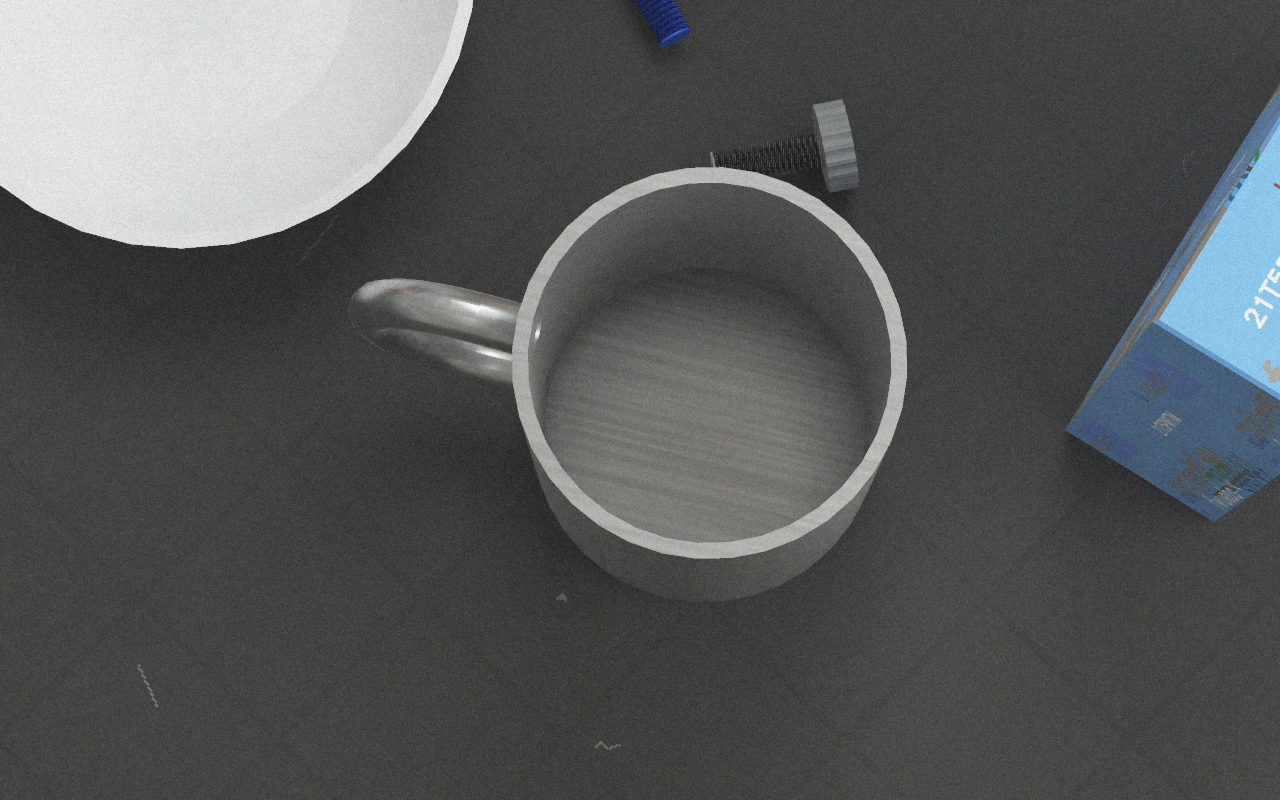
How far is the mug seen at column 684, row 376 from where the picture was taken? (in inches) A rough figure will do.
35
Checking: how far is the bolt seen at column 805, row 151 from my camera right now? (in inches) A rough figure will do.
35
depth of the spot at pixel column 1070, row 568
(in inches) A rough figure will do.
35
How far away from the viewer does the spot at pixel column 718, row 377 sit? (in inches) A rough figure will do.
35
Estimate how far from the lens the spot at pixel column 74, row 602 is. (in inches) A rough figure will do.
35
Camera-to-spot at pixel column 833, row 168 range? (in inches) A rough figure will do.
34
